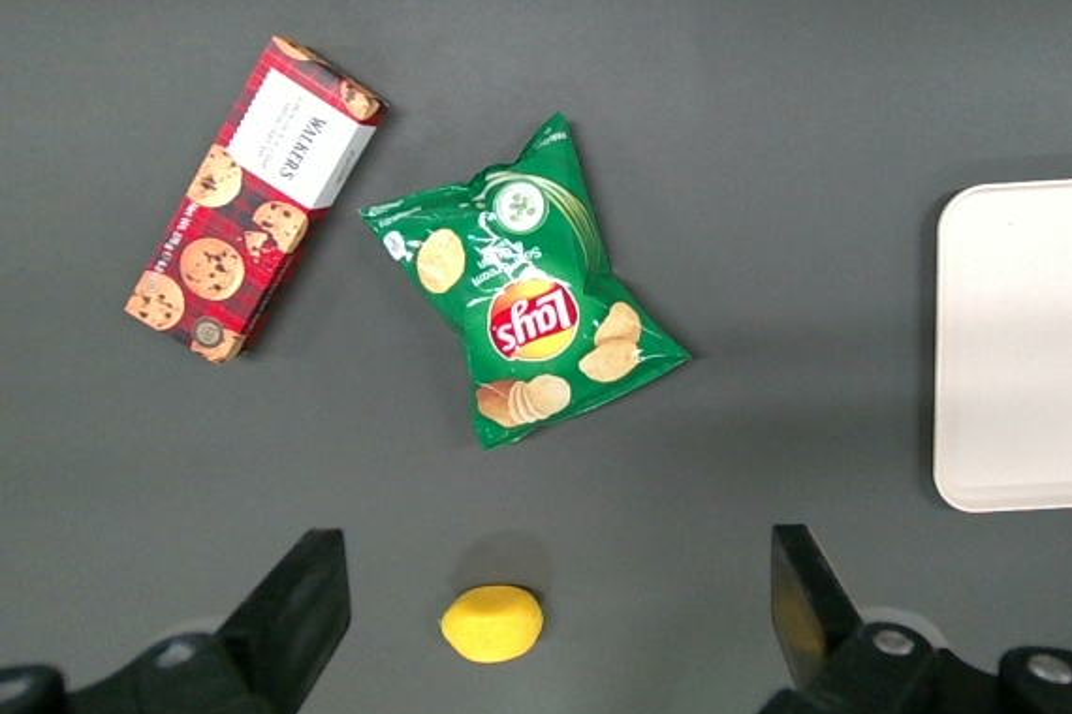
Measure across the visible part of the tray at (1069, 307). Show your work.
True span ≈ 25.6 cm
Endpoints: (1069, 181), (1069, 506)
Apparent span = 506 - 181 = 325 px
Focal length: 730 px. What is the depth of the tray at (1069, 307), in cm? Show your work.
Distance from the camera = focal length * true span / apparent span = 730 * 25.6 / 325 = 57.5 cm
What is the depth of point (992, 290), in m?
0.542
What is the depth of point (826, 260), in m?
0.542
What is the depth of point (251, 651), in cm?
10.5
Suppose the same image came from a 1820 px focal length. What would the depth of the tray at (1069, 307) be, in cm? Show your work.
Distance from the camera = focal length * true span / apparent span = 1820 * 25.6 / 325 = 143.4 cm
